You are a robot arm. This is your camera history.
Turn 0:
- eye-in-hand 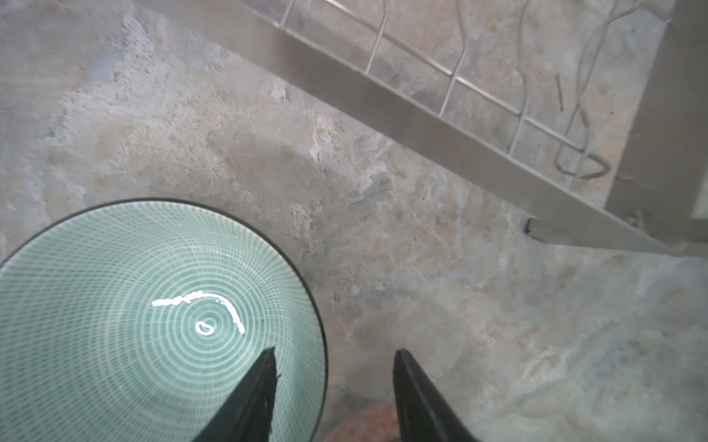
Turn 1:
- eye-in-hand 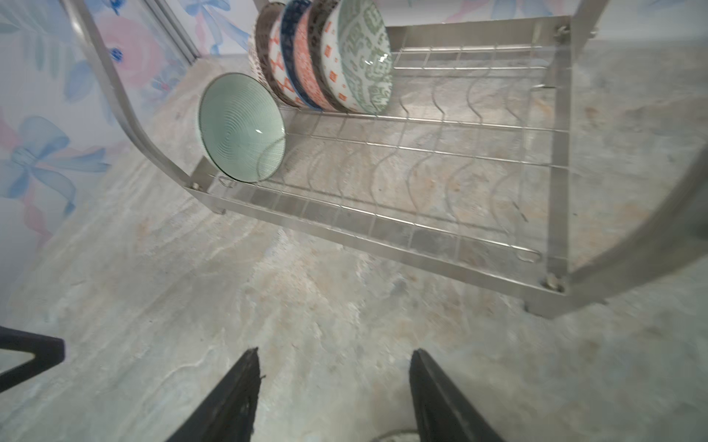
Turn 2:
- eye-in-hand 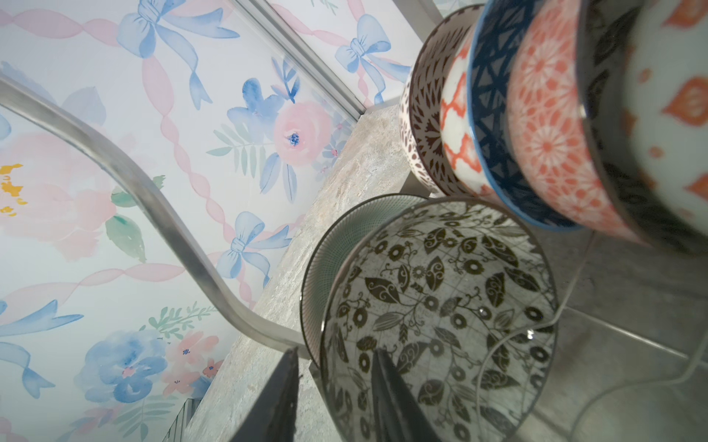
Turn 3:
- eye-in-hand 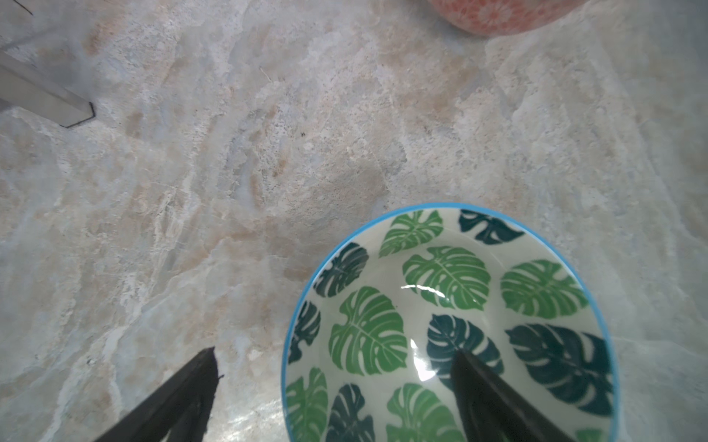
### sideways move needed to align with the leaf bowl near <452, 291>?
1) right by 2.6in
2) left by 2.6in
1) right by 2.6in

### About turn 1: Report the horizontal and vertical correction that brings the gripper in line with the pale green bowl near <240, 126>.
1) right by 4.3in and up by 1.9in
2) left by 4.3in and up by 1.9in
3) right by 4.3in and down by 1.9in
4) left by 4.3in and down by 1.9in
2) left by 4.3in and up by 1.9in

